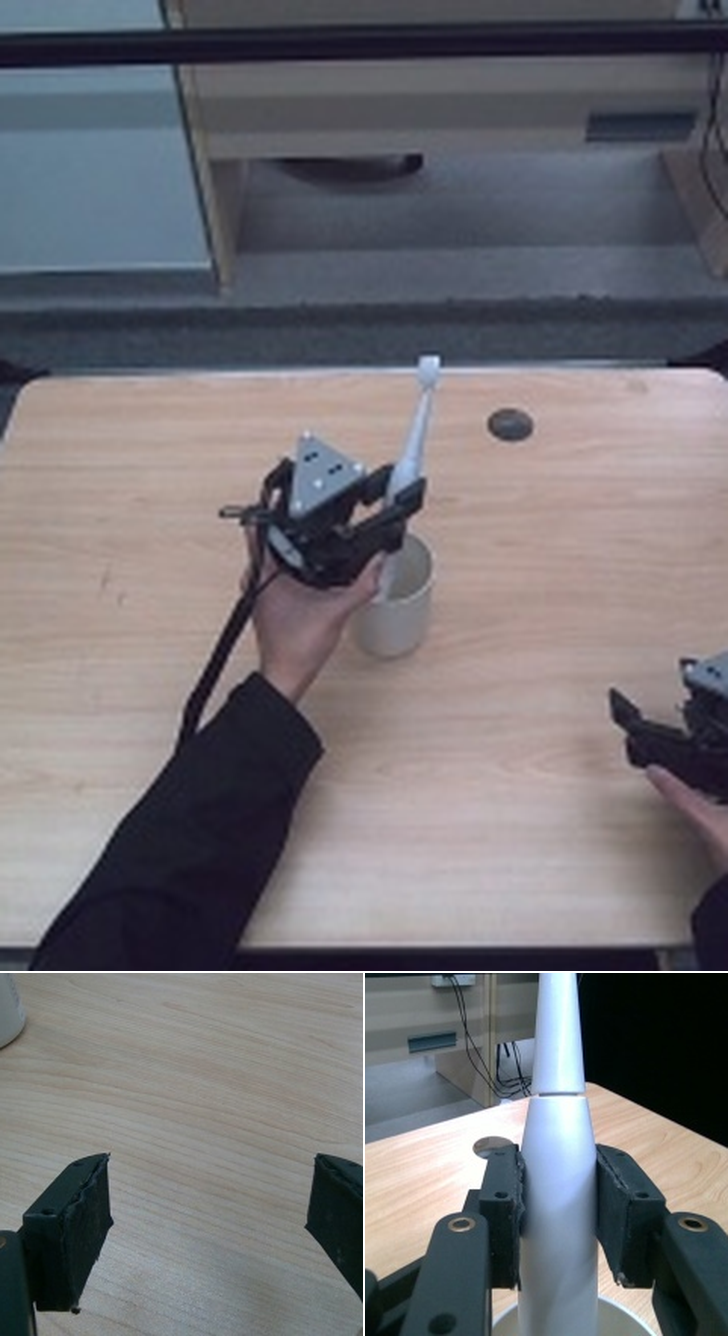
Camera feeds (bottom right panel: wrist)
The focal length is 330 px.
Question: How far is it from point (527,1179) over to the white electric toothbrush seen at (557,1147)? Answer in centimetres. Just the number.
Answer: 1.3

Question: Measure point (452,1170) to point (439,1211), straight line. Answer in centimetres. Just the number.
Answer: 6.0

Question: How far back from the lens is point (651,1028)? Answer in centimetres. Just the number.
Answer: 72.8

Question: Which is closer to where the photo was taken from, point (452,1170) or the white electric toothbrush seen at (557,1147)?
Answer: white electric toothbrush seen at (557,1147)

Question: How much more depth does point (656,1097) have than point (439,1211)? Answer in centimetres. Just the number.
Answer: 48.1

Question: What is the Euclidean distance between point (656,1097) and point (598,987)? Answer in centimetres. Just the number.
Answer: 30.0

